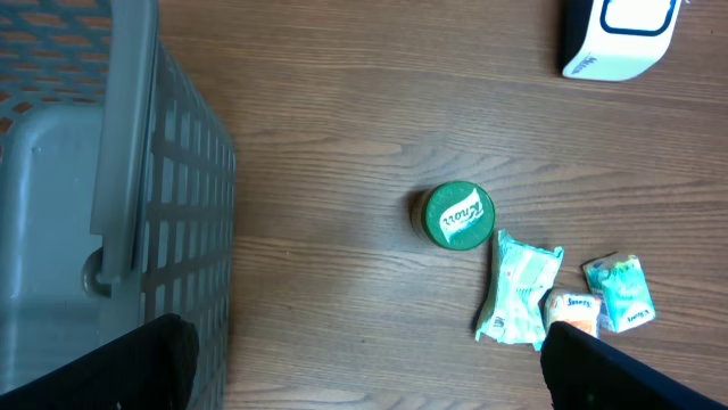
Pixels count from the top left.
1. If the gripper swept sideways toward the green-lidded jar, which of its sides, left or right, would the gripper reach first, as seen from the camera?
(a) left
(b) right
a
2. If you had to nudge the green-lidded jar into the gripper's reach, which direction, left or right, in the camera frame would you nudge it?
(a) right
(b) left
b
